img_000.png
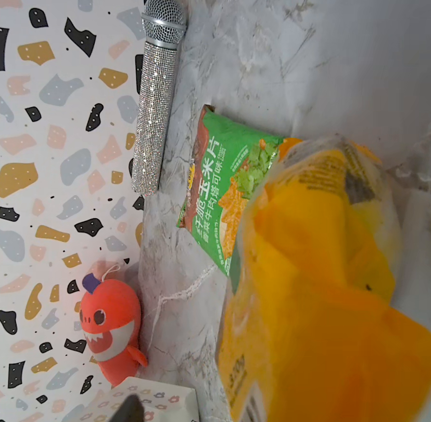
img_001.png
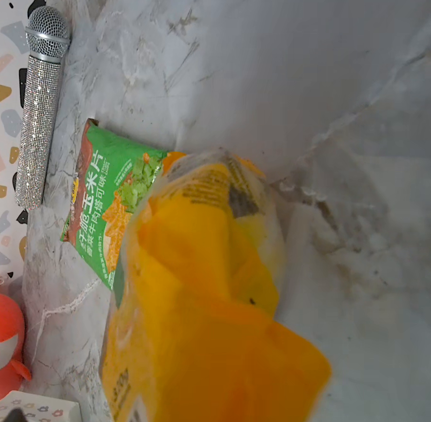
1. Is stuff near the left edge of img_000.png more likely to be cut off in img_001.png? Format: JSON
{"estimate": "yes"}
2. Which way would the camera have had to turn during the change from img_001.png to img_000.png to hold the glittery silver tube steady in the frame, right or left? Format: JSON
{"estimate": "right"}
